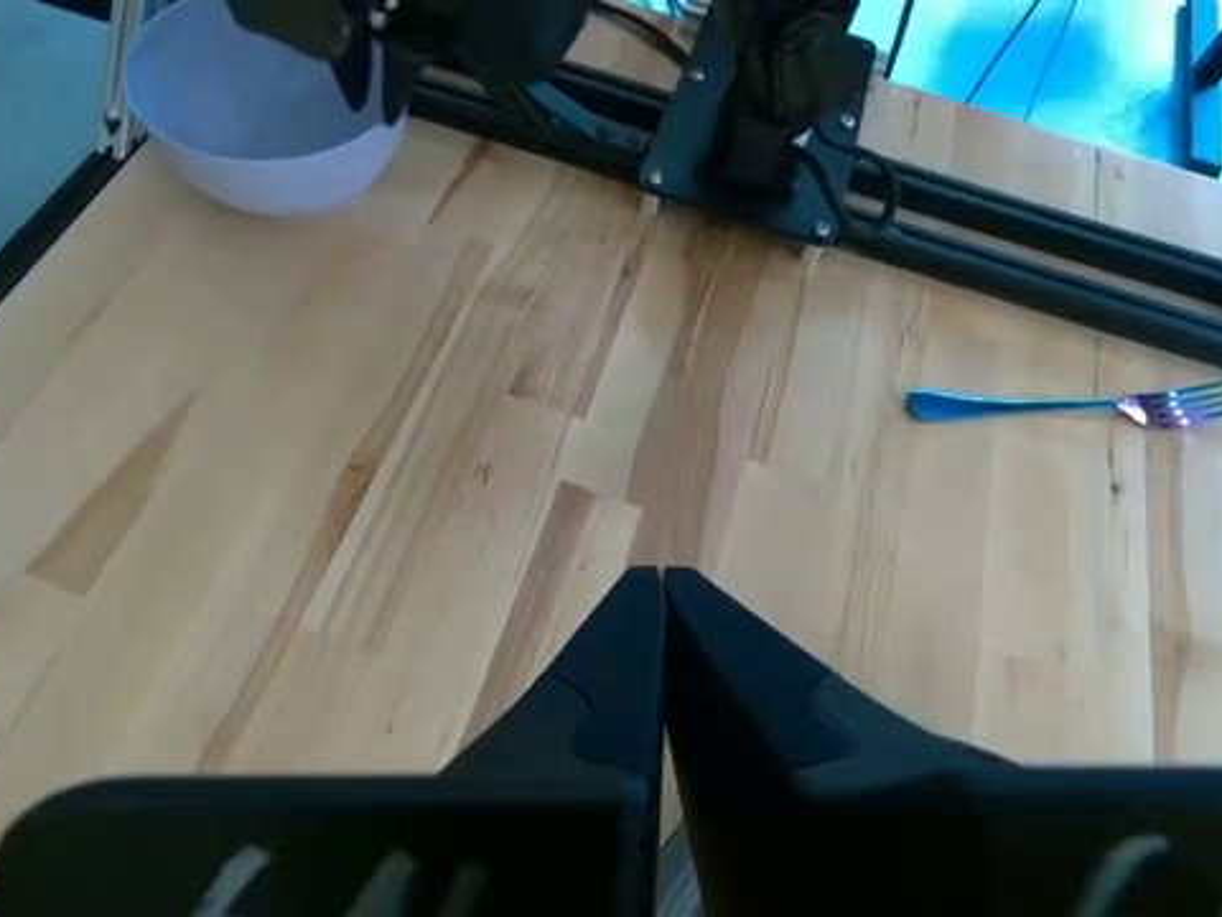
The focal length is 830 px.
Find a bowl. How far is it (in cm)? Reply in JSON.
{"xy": [255, 126], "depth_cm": 48.2}
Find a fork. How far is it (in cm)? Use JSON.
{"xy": [1172, 408], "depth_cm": 49.8}
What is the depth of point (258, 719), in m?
0.35
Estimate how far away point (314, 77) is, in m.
0.49
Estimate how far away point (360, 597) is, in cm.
38.6
